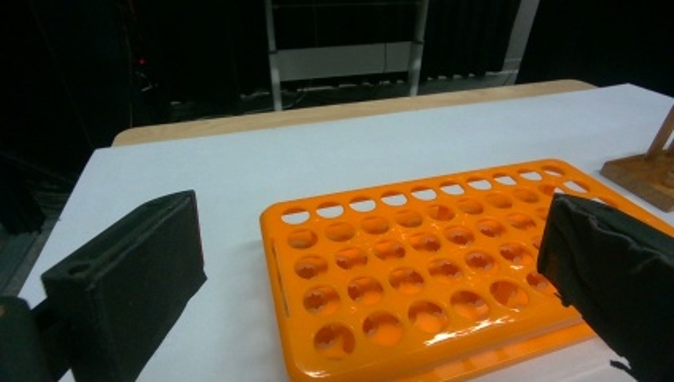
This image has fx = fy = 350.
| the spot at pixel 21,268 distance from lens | 1.07m |
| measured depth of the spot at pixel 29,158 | 1.16m |
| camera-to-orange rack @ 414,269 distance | 0.18m |
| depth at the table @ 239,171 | 0.35m |
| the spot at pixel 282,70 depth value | 1.72m |
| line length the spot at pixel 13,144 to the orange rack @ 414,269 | 1.50m |
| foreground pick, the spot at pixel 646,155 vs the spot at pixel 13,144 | the spot at pixel 646,155 |
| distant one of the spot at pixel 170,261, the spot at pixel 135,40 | the spot at pixel 135,40 |
